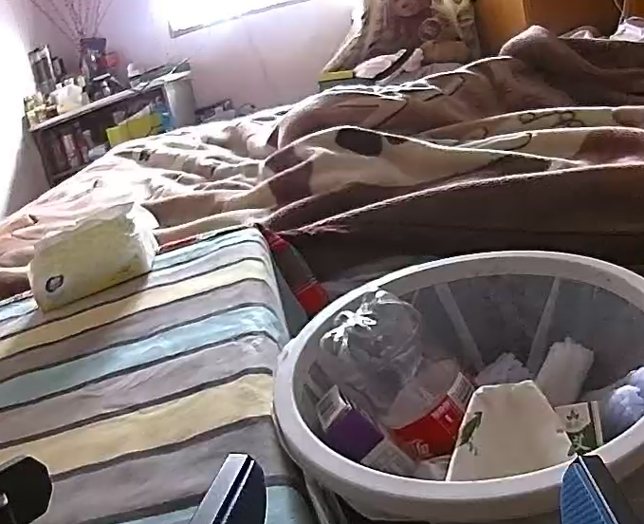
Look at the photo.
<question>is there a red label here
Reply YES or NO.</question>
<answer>YES</answer>
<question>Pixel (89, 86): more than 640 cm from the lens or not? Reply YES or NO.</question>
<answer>NO</answer>
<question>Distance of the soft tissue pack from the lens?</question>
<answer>The camera sees the soft tissue pack at a depth of 57.9 cm.</answer>
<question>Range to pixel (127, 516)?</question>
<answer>The depth of pixel (127, 516) is 26.5 cm.</answer>
